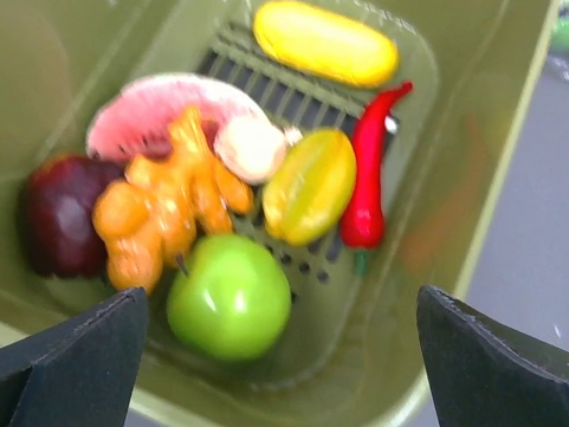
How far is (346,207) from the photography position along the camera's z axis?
13.44 inches

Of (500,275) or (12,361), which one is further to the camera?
(500,275)

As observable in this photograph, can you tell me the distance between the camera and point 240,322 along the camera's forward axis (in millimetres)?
269

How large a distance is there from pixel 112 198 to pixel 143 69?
6.18 inches

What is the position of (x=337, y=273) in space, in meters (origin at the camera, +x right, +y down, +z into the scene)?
(0.041, 0.047, 0.359)

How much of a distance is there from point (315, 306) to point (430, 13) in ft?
0.86

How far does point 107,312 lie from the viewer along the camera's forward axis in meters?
0.12

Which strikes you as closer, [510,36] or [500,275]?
[510,36]

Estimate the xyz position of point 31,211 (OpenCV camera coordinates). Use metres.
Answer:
(-0.156, -0.001, 0.281)

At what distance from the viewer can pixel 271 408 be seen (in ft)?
0.86

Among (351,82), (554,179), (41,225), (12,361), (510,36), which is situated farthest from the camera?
(554,179)

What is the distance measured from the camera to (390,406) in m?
0.20

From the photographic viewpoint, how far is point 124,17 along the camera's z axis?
1.128 feet

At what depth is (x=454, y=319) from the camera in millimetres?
115

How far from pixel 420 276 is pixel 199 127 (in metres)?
0.17

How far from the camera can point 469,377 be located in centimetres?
10.5

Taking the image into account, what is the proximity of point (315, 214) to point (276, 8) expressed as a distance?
17.0cm

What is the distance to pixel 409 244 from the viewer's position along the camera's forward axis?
1.026ft

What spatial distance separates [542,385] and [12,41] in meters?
0.29

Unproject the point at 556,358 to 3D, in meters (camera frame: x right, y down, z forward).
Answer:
(0.052, 0.028, 0.087)

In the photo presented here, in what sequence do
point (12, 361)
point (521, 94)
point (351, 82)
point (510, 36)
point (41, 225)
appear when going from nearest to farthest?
point (12, 361) < point (521, 94) < point (41, 225) < point (510, 36) < point (351, 82)

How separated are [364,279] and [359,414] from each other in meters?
0.15

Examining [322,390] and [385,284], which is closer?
[322,390]
